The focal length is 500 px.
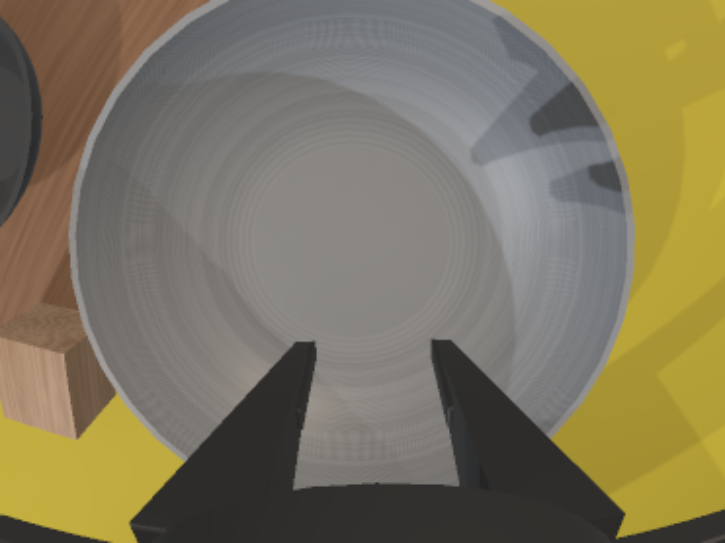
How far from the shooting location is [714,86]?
18.5cm

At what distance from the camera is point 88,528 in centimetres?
26.1

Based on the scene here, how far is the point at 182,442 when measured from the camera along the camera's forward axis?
17.9 centimetres

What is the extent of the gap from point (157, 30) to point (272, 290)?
0.406ft

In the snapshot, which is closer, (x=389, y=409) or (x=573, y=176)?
(x=573, y=176)

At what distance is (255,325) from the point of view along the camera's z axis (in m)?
0.21

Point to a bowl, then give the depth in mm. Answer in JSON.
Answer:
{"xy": [350, 217], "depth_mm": 200}

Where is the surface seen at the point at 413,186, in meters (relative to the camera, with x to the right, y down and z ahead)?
(0.020, -0.034, 0.196)

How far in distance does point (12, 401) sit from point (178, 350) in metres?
0.09

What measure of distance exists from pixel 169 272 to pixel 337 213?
0.07 metres

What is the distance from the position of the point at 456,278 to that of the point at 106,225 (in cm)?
14.1

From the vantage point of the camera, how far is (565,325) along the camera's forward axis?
18.2 centimetres

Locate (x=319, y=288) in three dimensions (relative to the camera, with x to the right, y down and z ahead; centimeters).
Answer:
(-1.8, 0.7, 20.9)

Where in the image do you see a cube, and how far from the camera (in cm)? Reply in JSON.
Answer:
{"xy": [49, 372], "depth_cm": 17.9}

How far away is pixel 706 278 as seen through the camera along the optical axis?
0.21m

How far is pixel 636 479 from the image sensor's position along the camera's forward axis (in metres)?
0.25

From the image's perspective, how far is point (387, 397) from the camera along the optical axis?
0.21 metres
